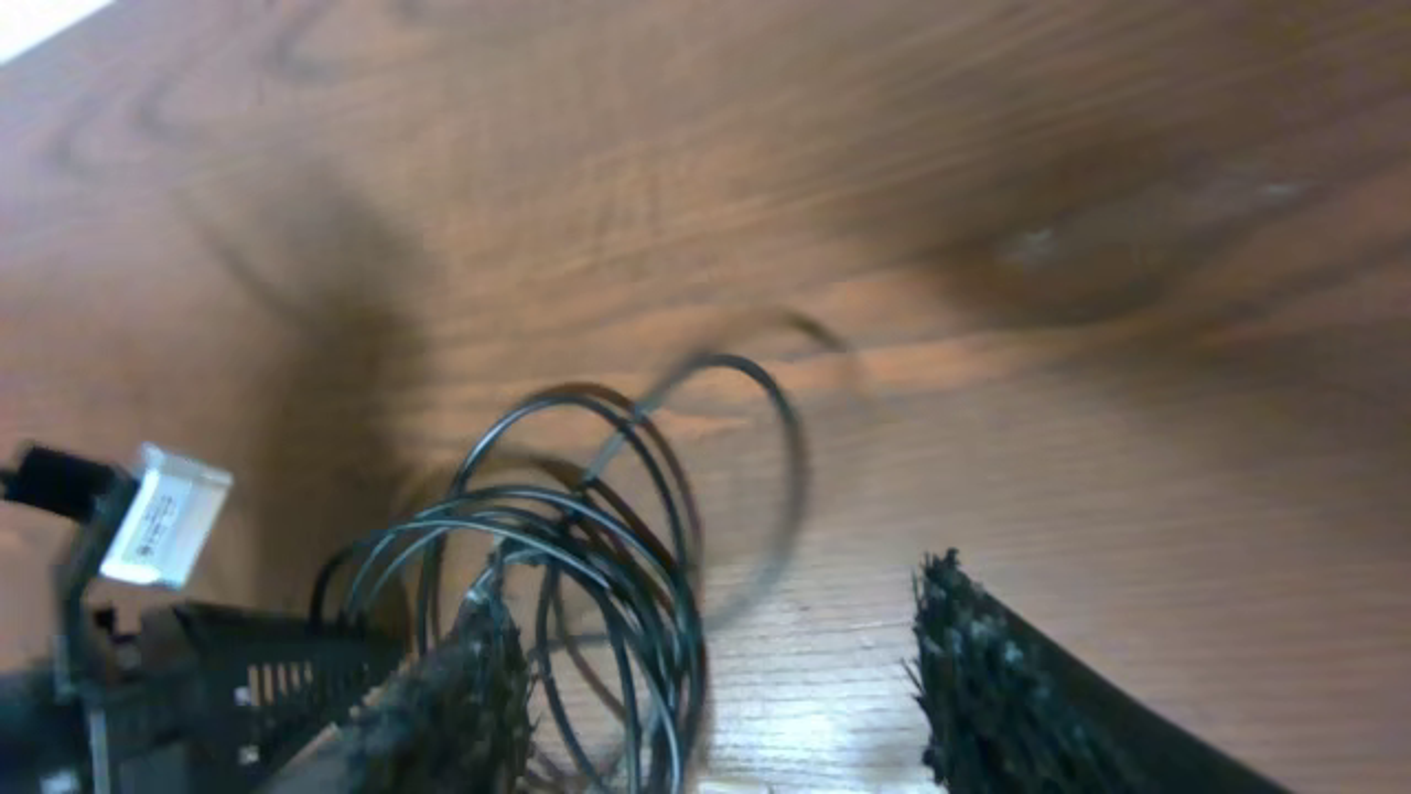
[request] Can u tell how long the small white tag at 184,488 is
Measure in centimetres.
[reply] 4.1 cm.
